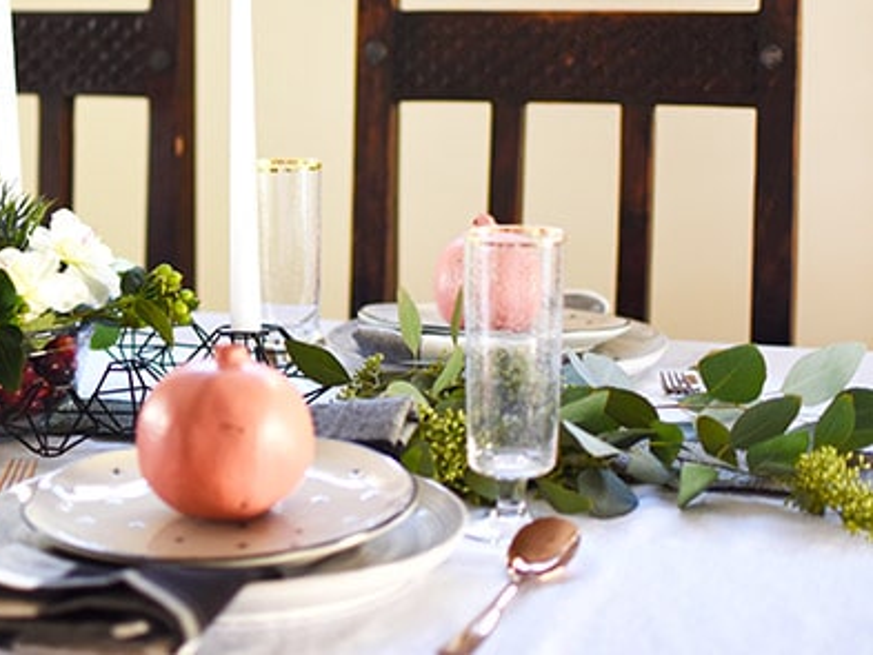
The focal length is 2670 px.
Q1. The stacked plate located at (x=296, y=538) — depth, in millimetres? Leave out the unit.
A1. 1468

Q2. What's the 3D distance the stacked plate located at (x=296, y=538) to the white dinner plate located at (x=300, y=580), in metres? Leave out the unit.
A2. 0.056

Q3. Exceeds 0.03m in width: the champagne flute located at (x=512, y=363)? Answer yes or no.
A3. Yes.

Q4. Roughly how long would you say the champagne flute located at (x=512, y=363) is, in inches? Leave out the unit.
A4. 7.1

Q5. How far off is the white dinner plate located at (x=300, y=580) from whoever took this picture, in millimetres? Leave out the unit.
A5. 1415

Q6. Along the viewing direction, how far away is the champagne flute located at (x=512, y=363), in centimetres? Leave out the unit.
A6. 152.7

